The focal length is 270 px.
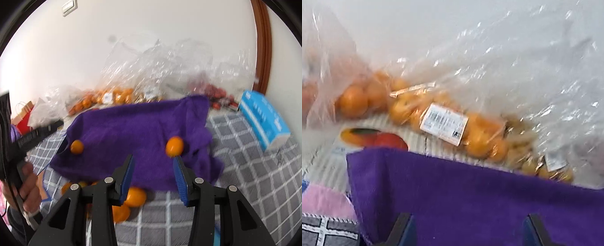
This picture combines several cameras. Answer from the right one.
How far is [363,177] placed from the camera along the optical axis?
216 millimetres

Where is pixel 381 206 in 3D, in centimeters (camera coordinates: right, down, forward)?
(-5.8, 6.6, 20.7)

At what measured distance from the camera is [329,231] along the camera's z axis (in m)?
0.195

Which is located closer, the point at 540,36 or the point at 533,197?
the point at 533,197

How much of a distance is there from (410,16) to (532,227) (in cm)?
35.4

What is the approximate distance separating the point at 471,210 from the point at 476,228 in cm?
2.1

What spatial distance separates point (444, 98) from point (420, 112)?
0.036 m

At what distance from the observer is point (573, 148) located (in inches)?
13.78

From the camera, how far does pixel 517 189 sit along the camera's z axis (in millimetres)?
288

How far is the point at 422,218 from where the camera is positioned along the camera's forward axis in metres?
0.237

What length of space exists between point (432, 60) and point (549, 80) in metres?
0.168

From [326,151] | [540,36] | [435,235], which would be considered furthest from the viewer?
[540,36]

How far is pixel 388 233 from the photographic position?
20.0 cm

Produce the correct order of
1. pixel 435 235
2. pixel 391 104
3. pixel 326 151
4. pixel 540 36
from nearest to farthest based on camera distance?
pixel 435 235 < pixel 326 151 < pixel 540 36 < pixel 391 104

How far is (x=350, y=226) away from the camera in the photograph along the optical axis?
8.16 inches

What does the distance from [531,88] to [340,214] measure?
29.2 centimetres

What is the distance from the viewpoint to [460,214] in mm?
255

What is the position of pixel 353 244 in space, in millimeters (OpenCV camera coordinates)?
(-81, 95, 193)

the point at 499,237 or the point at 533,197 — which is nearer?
the point at 499,237

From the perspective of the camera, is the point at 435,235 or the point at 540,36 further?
the point at 540,36

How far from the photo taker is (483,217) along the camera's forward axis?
0.261 metres

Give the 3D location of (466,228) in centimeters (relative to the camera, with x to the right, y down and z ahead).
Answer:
(1.1, 9.9, 24.4)

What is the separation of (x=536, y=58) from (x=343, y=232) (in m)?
0.319
